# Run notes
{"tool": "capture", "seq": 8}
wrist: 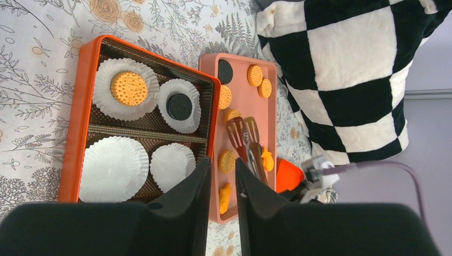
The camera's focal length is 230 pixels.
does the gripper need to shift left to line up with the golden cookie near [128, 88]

Yep

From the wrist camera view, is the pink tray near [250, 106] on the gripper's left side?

Nope

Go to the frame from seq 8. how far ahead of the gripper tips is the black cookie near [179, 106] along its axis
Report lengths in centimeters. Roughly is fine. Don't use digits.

Nineteen centimetres

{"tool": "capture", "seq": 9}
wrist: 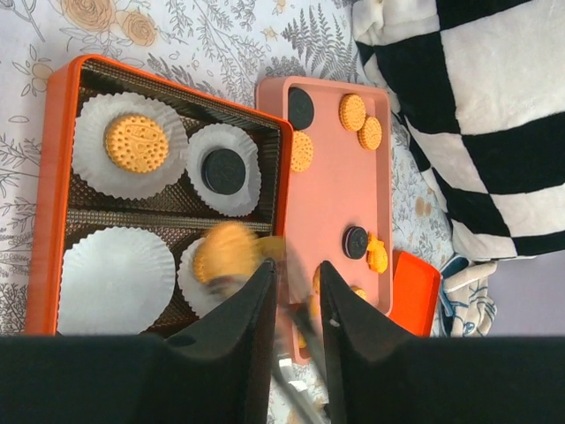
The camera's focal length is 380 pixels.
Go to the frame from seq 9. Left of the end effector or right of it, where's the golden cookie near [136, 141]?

Left

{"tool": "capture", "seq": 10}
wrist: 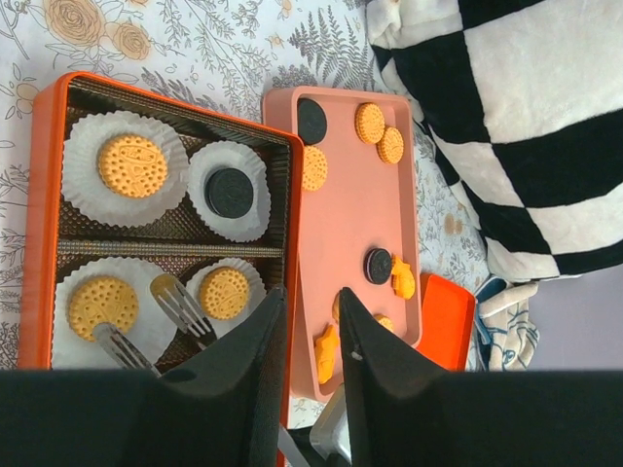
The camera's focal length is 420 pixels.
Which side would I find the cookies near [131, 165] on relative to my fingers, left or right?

Left

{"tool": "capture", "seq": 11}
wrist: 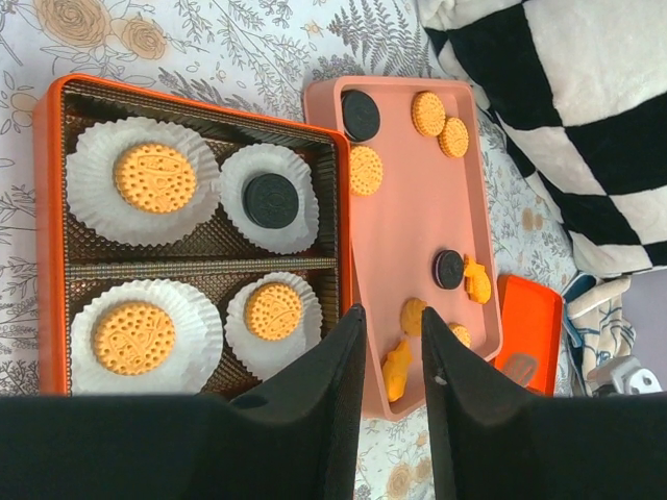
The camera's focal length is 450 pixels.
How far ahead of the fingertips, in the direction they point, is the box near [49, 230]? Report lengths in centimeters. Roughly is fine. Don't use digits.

Eight centimetres

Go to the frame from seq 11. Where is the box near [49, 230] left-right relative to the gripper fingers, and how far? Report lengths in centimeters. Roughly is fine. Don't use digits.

Eighteen centimetres to the left

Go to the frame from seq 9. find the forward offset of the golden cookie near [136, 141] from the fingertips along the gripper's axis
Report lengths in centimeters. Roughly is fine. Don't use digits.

Sixteen centimetres

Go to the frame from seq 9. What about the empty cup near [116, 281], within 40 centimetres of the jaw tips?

Yep

